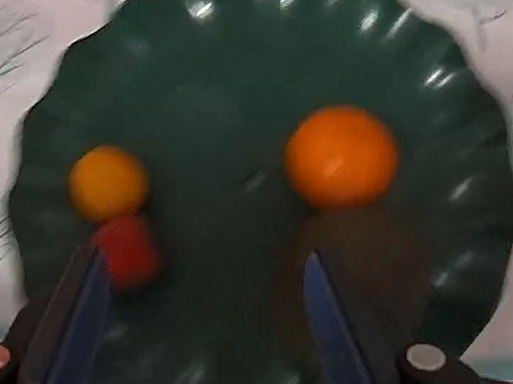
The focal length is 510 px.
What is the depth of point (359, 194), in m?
0.200
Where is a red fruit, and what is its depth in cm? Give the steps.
Location: (122, 238)
Edges: (112, 218), (143, 285)
Size in pixels = sqrt((143 - 112)^2 + (285 - 218)^2) = 74 px
Actual size: about 3.2 cm
Distance from the camera = focal length * actual size / size in pixels = 510 * 3.2 / 74 = 22.1 cm
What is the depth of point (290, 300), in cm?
18.1
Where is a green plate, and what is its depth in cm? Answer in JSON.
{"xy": [201, 75], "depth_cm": 27.1}
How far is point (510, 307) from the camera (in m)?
0.198
